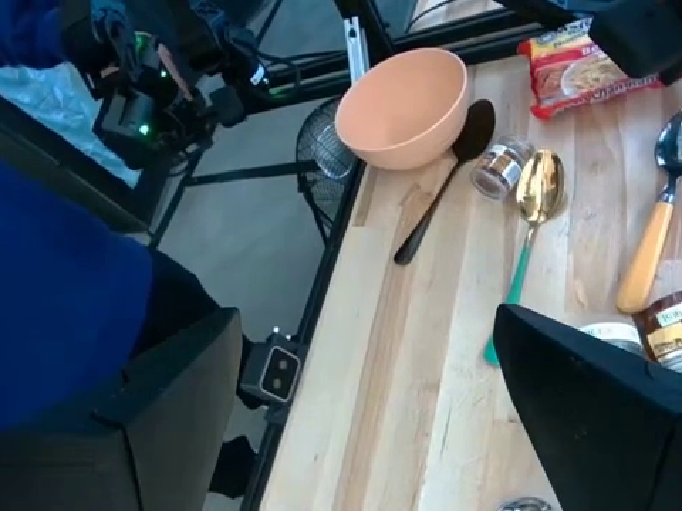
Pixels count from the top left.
- which one closer to camera, the spot at pixel 668,222 or the spot at pixel 455,144?
[A] the spot at pixel 668,222
[B] the spot at pixel 455,144
- A
- From the camera, how far is the spot at pixel 500,389?
[A] 18.5 cm
[B] 36.3 cm
- B
- In terms of depth, which comes first from the camera: the spot at pixel 338,271 or the spot at pixel 476,396?
[A] the spot at pixel 476,396
[B] the spot at pixel 338,271
- A
- Is the spot at pixel 377,284 less than 80 cm from the camera?
[A] No
[B] Yes
- B
- Depth of the spot at pixel 642,433 from the viewer?
[A] 3.1 cm
[B] 1.5 cm
[C] 6.4 cm
- C
- What is the distance between the spot at pixel 476,396 and the spot at pixel 668,222, measured point to point?
[A] 6.3 cm
[B] 20.4 cm
[C] 11.3 cm
- B
